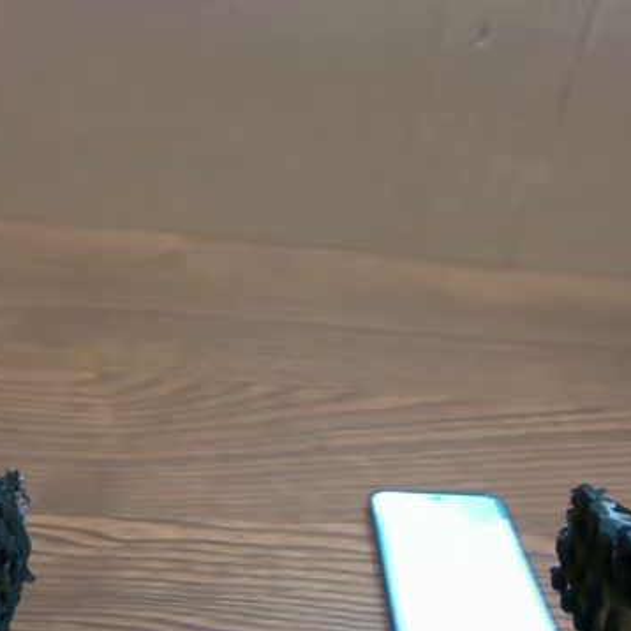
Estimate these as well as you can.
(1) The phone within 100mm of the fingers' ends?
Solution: No.
